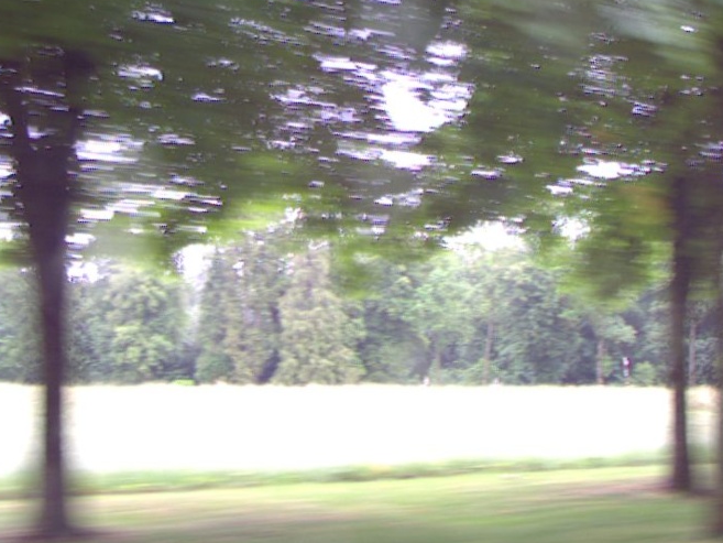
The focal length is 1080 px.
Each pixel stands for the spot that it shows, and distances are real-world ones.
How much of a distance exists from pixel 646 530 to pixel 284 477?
9.13 metres

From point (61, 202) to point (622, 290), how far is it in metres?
13.1

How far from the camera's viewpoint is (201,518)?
12.3m

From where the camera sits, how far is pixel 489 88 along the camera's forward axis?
903 centimetres

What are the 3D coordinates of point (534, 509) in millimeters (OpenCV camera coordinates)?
(2099, 2828, 13555)

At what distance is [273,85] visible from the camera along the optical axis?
6.36m

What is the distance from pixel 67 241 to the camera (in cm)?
1188

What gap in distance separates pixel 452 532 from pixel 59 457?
14.0 feet

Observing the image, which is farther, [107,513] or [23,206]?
[107,513]

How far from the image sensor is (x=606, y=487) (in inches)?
650

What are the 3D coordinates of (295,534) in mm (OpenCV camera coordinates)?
(-688, 2598, 10998)

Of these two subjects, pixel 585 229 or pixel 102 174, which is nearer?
pixel 102 174

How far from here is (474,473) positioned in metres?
19.9

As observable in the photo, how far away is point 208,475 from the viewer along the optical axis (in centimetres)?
1882

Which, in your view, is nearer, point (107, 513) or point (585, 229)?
point (107, 513)

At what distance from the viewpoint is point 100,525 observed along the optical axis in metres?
11.5

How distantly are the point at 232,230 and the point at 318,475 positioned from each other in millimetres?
4870

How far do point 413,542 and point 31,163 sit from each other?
18.1 ft

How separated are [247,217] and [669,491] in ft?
24.4

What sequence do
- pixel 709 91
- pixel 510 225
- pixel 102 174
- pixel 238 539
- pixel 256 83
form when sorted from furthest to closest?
pixel 510 225 → pixel 102 174 → pixel 709 91 → pixel 238 539 → pixel 256 83

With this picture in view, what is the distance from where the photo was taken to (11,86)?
11349mm

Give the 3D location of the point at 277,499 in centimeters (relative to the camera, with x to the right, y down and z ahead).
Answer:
(-121, 310, 1517)

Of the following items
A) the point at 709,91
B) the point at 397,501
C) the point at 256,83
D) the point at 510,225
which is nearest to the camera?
the point at 256,83
